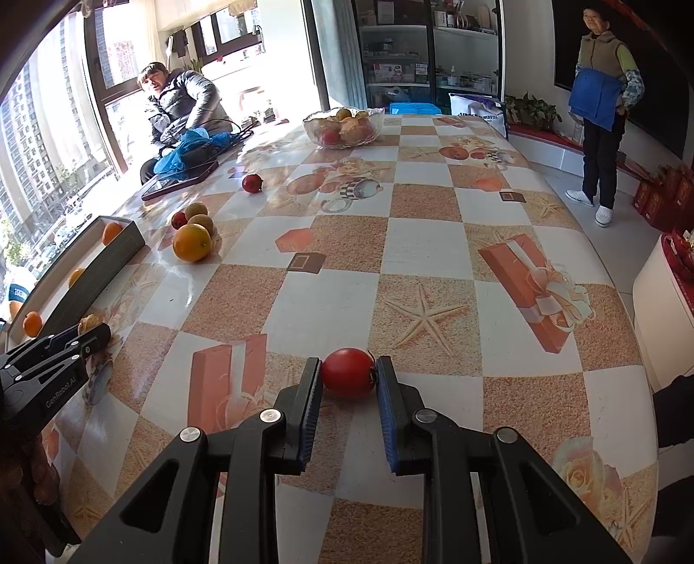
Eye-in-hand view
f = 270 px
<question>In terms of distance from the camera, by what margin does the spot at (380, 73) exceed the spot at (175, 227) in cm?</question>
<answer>105.1</answer>
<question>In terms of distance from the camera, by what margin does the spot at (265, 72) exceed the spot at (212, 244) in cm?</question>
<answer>90.2</answer>
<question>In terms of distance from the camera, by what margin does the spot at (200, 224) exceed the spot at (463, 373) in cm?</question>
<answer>9.5</answer>
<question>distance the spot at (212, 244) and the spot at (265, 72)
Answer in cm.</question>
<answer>161.7</answer>
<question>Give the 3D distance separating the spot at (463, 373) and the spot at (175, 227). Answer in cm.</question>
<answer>30.0</answer>
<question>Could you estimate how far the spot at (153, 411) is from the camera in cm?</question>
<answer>11.9</answer>
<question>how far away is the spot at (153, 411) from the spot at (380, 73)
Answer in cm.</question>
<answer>195.1</answer>
